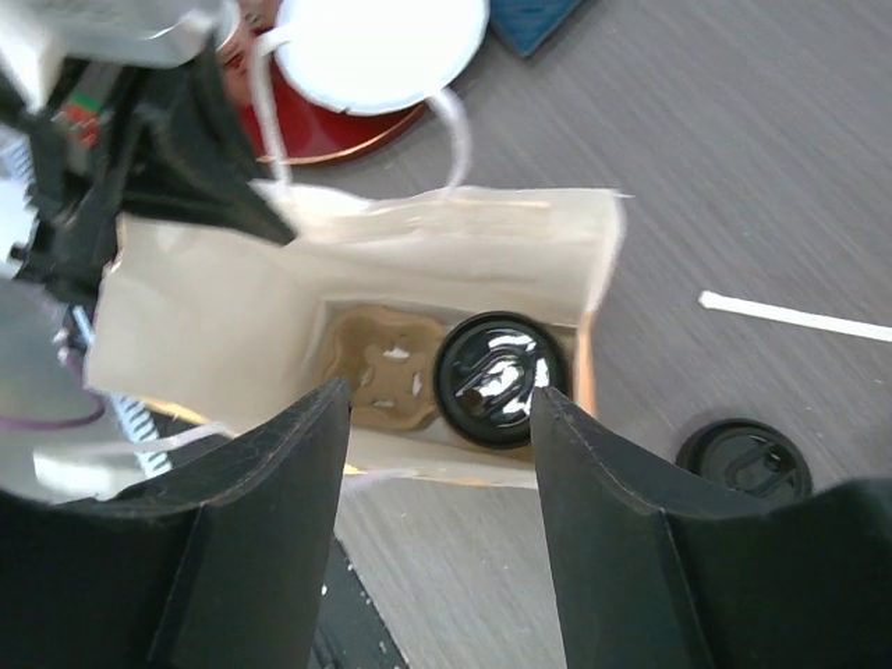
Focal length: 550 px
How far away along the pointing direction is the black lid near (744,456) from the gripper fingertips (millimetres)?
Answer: 99 mm
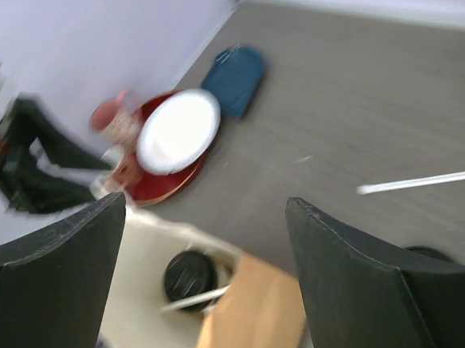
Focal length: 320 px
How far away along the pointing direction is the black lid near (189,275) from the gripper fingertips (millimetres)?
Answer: 85 mm
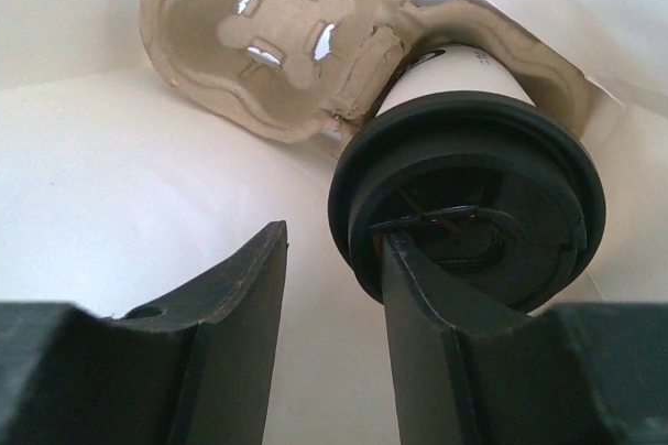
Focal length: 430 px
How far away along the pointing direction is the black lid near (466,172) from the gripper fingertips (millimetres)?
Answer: 7 mm
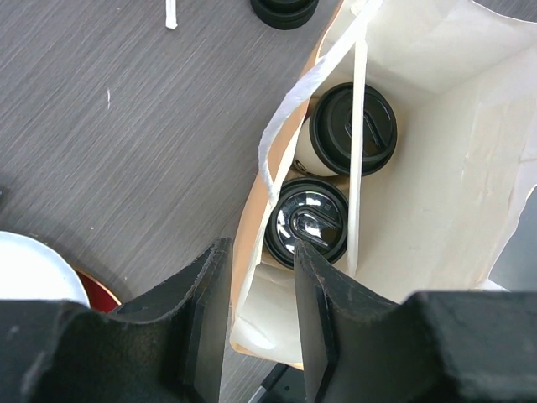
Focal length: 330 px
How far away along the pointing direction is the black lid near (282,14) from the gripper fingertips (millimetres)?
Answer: 353 mm
